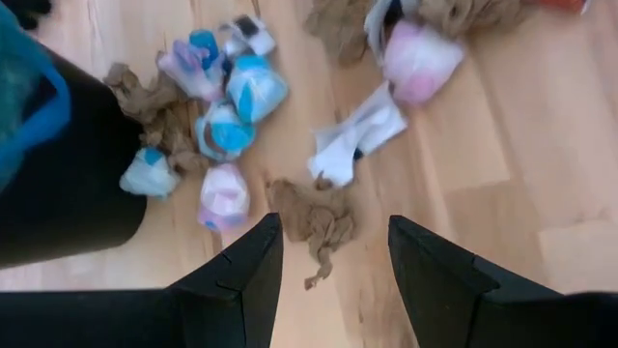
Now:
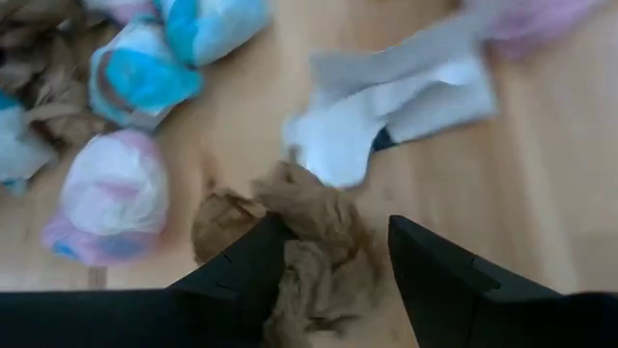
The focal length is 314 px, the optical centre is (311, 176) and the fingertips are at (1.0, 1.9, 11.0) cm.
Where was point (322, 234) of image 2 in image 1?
[331, 207]
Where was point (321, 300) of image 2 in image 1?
[328, 234]
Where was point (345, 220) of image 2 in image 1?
[341, 202]
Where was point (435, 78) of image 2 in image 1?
[373, 122]
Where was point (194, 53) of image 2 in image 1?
[251, 119]
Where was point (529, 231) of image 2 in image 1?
[428, 196]
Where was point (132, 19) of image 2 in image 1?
[215, 101]
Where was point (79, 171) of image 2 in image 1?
[208, 187]
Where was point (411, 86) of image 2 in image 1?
[364, 128]
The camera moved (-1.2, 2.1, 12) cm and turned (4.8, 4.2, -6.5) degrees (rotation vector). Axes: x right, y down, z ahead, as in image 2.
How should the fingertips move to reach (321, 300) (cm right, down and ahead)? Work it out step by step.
Match in image 1: (328, 234)
Lens distortion: small
Without the rotation = (328, 234) rotated by (-4.8, -4.2, 6.5) degrees = (297, 262)
Disparity in y = 262 - 300 = -38 px
Pixels from centre = 262 - 176 = 86 px
Depth = (focal length * move down - pixels from centre * move ahead) / disparity = (314 * 2.1 - 86 * 12) / (-38) = (659.4 - 1032) / (-38) = -372.6 / (-38) = 9.8 cm
Right of the camera = (x - centre x) * depth / focal length = (321 - 311) * 9.8 / 314 = 0.3 cm
Down from the camera = (y - centre y) * depth / focal length = (300 - 176) * 9.8 / 314 = 3.9 cm
Offset = (right, down, depth) - fingertips = (0.3, 3.9, 9.8) - (1.0, 1.9, 11.0) = (-0.7, 2.0, -1.2) cm
Between the fingers? maybe
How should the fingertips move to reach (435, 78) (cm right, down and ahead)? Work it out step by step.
Match in image 1: (373, 122)
Lens distortion: small
Without the rotation = (373, 122) rotated by (-4.8, -4.2, 6.5) degrees = (353, 155)
Disparity in x = 353 - 435 = -82 px
Pixels from centre = 353 - 311 = 42 px
Depth = (focal length * move right - pixels from centre * move ahead) / disparity = (314 * (-1.2) - 42 * 12) / (-82) = (-376.8 - 504) / (-82) = -880.8 / (-82) = 10.7 cm
Right of the camera = (x - centre x) * depth / focal length = (435 - 311) * 10.7 / 314 = 4.2 cm
Down from the camera = (y - centre y) * depth / focal length = (78 - 176) * 10.7 / 314 = -3.3 cm
Offset = (right, down, depth) - fingertips = (4.2, -3.3, 10.7) - (1.0, 1.9, 11.0) = (3.2, -5.2, -0.3) cm
Between the fingers? no
